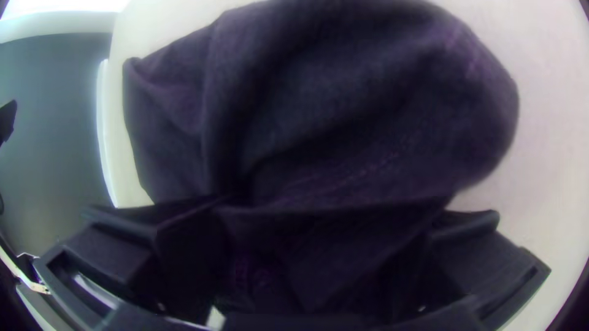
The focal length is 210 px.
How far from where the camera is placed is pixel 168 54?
125 millimetres

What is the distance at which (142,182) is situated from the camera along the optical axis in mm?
180

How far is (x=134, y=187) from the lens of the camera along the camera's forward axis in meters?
0.335

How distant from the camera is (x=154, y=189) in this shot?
0.166 metres

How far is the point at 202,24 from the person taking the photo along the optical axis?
0.154 meters

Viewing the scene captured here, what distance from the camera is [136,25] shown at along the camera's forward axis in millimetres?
252

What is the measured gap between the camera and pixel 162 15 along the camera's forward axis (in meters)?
0.196

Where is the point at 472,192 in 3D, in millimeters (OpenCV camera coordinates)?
(76, 22, 65)

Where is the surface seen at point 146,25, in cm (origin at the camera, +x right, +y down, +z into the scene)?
(-22.8, -17.7, 22.6)

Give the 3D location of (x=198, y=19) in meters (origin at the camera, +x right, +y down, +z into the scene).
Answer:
(-0.089, -0.112, 0.156)

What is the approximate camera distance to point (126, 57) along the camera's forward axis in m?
0.285

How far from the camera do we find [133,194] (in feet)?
1.167
